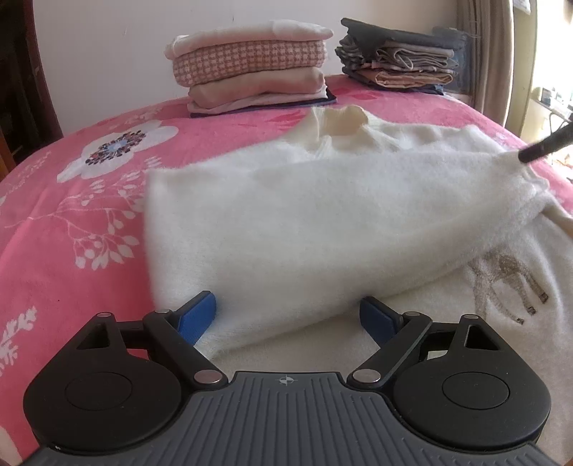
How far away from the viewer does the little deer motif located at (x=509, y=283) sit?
About 6.0 in.
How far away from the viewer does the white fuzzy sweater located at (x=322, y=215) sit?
About 7.2 in.
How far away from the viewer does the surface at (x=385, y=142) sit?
About 11.3 in.
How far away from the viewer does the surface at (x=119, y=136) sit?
About 17.5 in.
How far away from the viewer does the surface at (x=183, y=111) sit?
About 19.5 in.
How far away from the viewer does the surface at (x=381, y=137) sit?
About 11.4 in.
